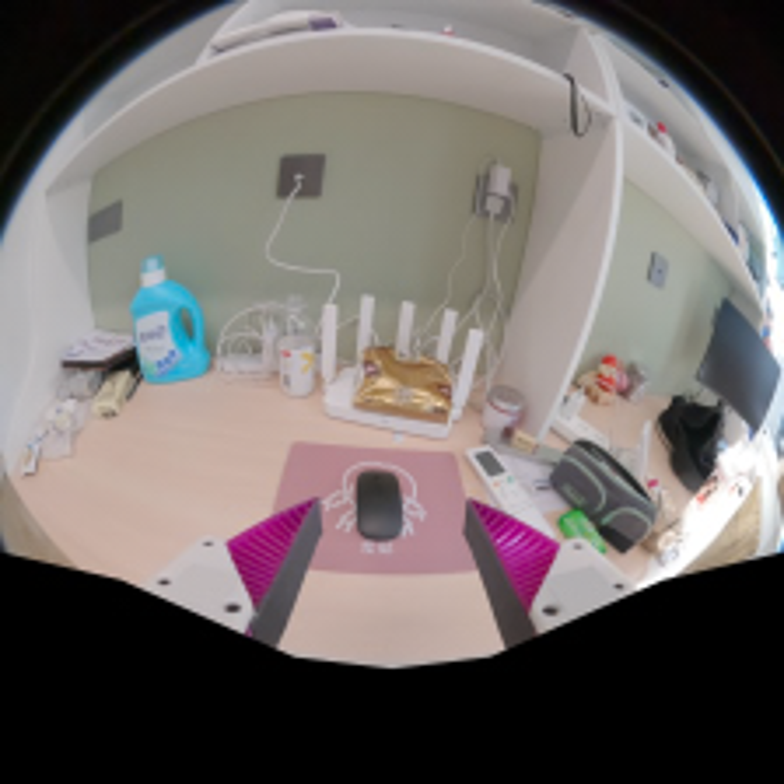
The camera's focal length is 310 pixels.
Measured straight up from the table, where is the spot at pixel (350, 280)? 19.4 centimeters
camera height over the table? 34.4 centimeters
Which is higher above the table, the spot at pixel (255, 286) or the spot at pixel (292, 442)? the spot at pixel (255, 286)
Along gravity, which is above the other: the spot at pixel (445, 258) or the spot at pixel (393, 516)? the spot at pixel (445, 258)
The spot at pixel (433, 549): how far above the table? 0.0 centimeters
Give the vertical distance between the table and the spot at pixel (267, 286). 17.5 centimeters
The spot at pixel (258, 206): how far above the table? 34.6 centimeters
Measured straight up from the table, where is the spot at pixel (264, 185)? 39.2 centimeters
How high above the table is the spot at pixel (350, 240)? 27.6 centimeters
